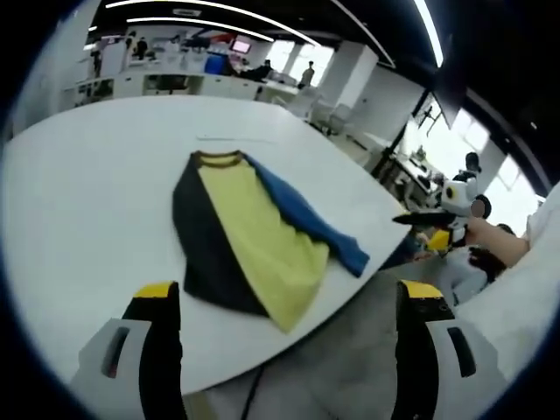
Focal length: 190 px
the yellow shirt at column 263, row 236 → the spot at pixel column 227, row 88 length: 2.412 m
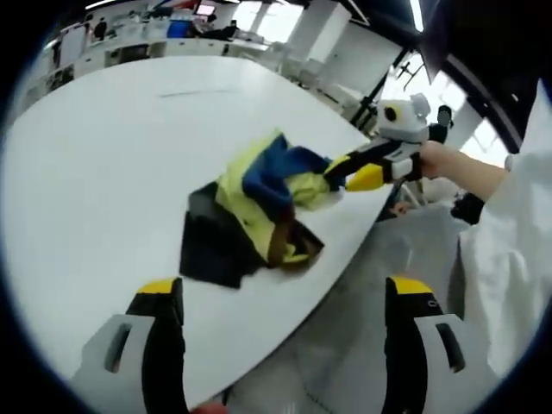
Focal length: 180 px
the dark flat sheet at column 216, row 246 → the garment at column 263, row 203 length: 0.075 m
